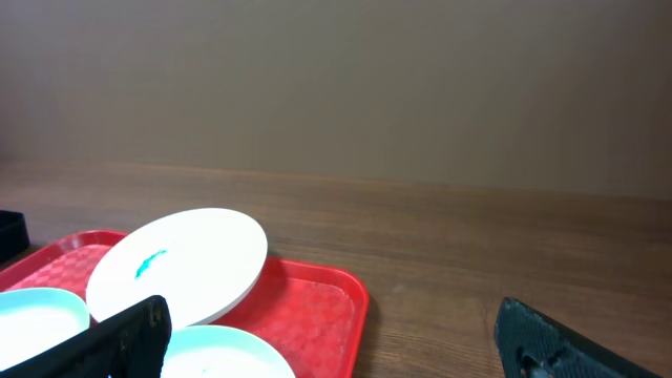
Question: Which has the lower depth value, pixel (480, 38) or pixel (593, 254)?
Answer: Pixel (593, 254).

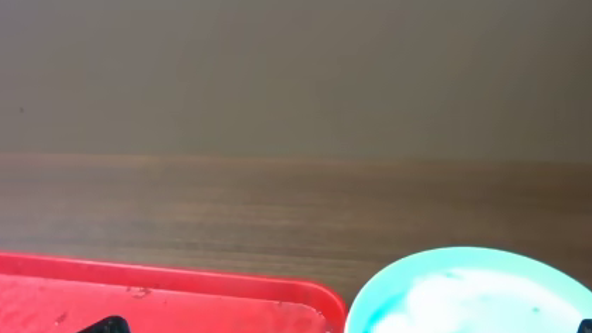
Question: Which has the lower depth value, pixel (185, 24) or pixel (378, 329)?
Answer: Pixel (378, 329).

